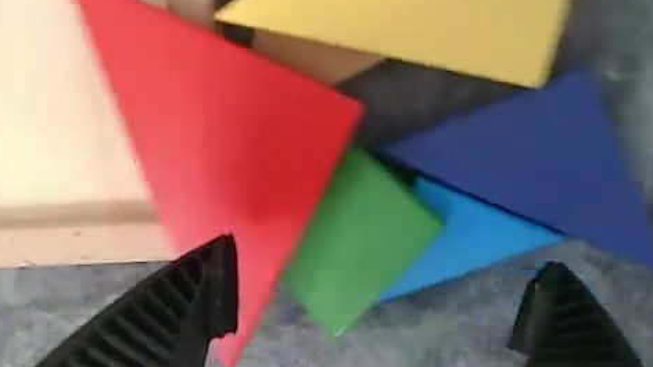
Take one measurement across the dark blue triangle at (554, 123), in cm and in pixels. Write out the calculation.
Real size ~ 3.4 cm
Edge pixels: (517, 215), (576, 73)
Size in the image = sqrt((576 - 517)**2 + (215 - 73)**2) = 154 px
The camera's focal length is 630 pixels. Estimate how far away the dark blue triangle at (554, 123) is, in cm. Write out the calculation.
Depth = focal length * real size / size in the image = 630 * 3.4 / 154 = 13.9 cm
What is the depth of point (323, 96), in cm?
13.6
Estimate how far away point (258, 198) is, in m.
0.143
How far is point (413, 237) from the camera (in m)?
0.143
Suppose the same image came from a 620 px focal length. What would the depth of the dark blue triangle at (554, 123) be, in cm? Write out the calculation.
Depth = focal length * real size / size in the image = 620 * 3.4 / 154 = 13.7 cm
